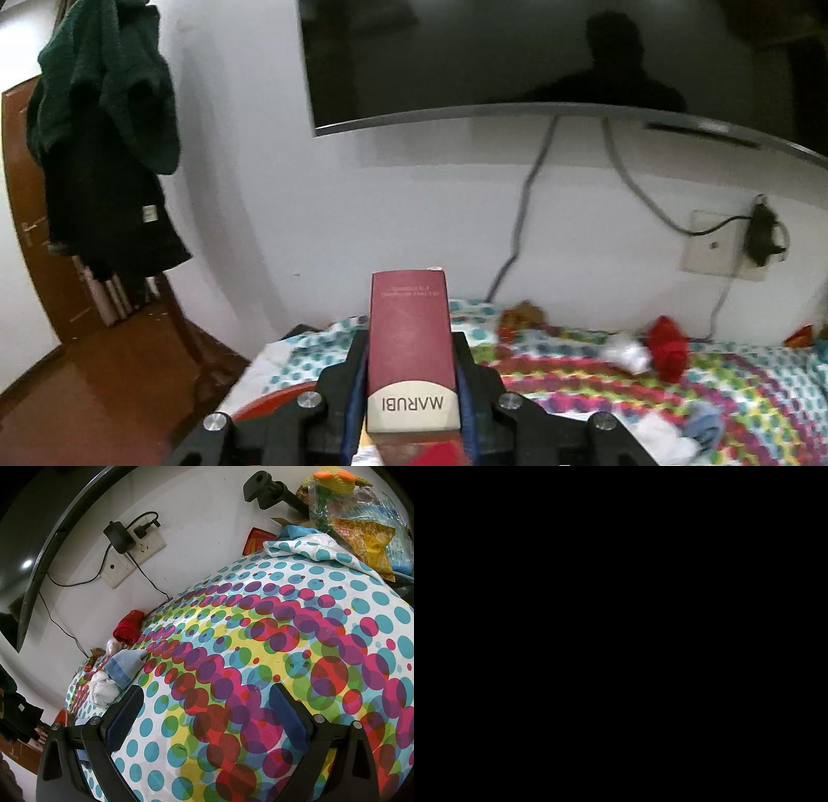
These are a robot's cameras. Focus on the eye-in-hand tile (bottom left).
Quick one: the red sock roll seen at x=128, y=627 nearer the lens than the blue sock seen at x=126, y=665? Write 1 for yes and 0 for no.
0
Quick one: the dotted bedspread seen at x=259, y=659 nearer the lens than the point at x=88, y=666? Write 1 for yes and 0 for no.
1
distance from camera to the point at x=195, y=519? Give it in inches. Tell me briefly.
The distance from the camera to the point at x=195, y=519 is 10.2 in.
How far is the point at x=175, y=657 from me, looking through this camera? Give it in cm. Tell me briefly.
The point at x=175, y=657 sits 21.8 cm from the camera.
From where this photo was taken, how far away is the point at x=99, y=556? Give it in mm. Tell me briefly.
From the viewpoint of this photo, the point at x=99, y=556 is 273 mm away.
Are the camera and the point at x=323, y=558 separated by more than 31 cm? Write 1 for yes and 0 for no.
0
